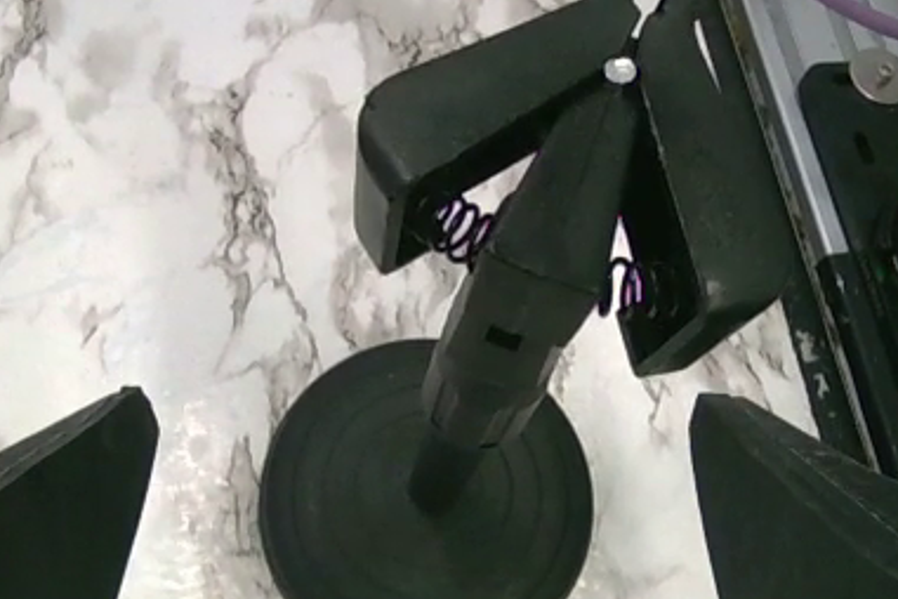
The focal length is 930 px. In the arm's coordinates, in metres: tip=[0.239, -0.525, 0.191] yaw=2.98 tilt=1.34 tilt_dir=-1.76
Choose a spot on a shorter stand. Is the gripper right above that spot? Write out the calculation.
Shorter stand: at (411, 590)
Spot straight below the gripper: (391, 588)
Gap right in the picture ≈ 0.006 m
Gap up in the picture ≈ 0.000 m
Picture right, in the arm's axes = (cos(yaw), sin(yaw)) = (cos(2.98), sin(2.98)) = (-0.987, 0.161)
Picture up, in the arm's axes = (-sin(yaw), cos(yaw)) = (-0.161, -0.987)
Move = gap right * picture right + gap up * picture up = 0.006 * (-0.987, 0.161) + 0.000 * (-0.161, -0.987) = (-0.006, 0.001) m
New position = tip + move = (0.239, -0.525) + (-0.006, 0.001) = (0.233, -0.524) m
Distance to move = sqrt((-0.006)^2 + 0.001^2) = 0.006 m
Lined up (within 0.02 m)? 0.006 < 0.02, so yes
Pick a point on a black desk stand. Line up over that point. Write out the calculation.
Black desk stand: at (427, 494)
Spot straight below the gripper: (391, 588)
Gap right in the picture ≈ 0.009 m
Gap up in the picture ≈ 0.025 m
Picture right, in the arm's axes = (cos(yaw), sin(yaw)) = (cos(2.98), sin(2.98)) = (-0.987, 0.161)
Picture up, in the arm's axes = (-sin(yaw), cos(yaw)) = (-0.161, -0.987)
Move = gap right * picture right + gap up * picture up = 0.009 * (-0.987, 0.161) + 0.025 * (-0.161, -0.987) = (-0.013, -0.023) m
New position = tip + move = (0.239, -0.525) + (-0.013, -0.023) = (0.226, -0.548) m
Distance to move = sqrt((-0.013)^2 + (-0.023)^2) = 0.026 m
Lined up before the move (within 0.02 m)? 0.026 >= 0.02, so no
